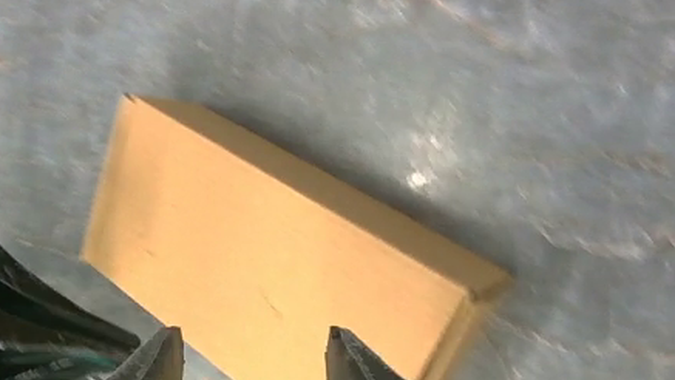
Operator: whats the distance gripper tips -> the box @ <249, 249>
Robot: 4.0in from the fingertips.
